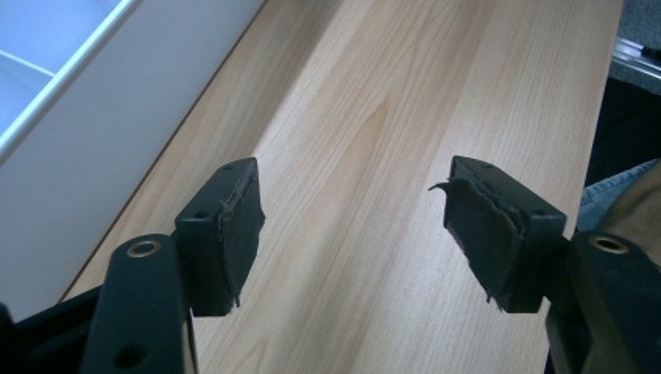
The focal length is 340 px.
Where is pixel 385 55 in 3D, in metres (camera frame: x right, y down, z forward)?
(0.036, -0.083, 0.212)

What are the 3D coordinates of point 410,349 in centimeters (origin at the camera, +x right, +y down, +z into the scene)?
(3.8, 7.6, 15.6)

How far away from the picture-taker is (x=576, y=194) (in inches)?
7.26

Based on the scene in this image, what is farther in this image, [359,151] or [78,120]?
[359,151]

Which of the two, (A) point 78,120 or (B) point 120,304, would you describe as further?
(A) point 78,120

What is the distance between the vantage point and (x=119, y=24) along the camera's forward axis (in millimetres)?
117

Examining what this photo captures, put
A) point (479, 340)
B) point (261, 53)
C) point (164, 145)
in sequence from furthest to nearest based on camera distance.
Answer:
1. point (261, 53)
2. point (164, 145)
3. point (479, 340)

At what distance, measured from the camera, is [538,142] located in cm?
19.5

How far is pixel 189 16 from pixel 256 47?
61mm

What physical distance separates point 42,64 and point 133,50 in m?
0.118

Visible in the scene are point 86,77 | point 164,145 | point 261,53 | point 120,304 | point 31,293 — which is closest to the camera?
point 120,304

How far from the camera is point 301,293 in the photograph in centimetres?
16.3

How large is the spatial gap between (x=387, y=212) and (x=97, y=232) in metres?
0.142

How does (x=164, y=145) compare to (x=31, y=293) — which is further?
(x=164, y=145)

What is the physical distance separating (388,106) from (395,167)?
3.9 cm

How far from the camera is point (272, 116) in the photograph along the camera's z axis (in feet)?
0.640

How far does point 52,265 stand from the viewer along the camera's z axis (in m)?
0.140

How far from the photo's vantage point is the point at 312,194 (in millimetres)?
180

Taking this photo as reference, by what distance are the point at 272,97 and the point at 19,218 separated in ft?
0.421

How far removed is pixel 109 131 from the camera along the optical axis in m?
0.136

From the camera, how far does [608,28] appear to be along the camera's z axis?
0.740ft

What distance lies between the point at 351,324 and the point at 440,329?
0.042m

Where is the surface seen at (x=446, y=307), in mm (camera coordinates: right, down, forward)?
(57, 59, 163)
